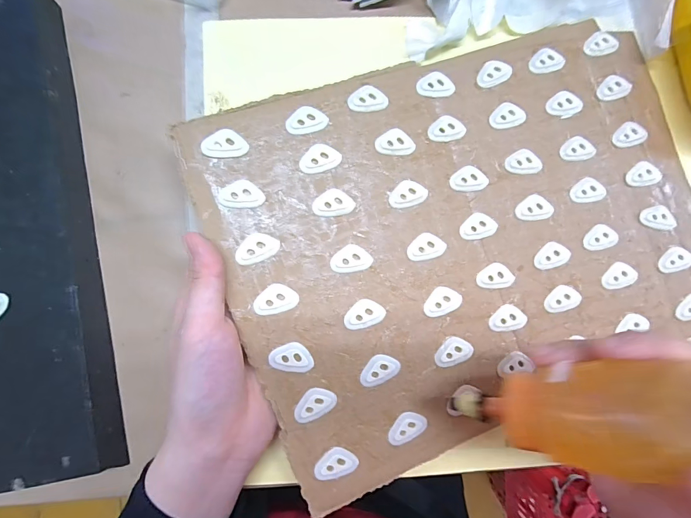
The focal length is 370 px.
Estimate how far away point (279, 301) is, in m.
0.22
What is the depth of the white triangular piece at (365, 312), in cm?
22.9
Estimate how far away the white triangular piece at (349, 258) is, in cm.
22.9
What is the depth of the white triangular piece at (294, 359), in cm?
21.9
